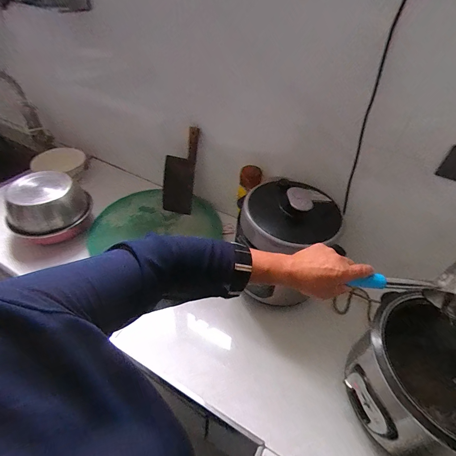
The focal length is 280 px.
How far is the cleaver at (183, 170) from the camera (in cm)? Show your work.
Edge pixels: (189, 126), (179, 214)
True size ≈ 32.0 cm
Size in the image = √((189 - 179)² + (214 - 126)²) = 89 px
Distance from the camera = focal length · true size / size in the image = 280 · 32.0 / 89 = 100.7 cm
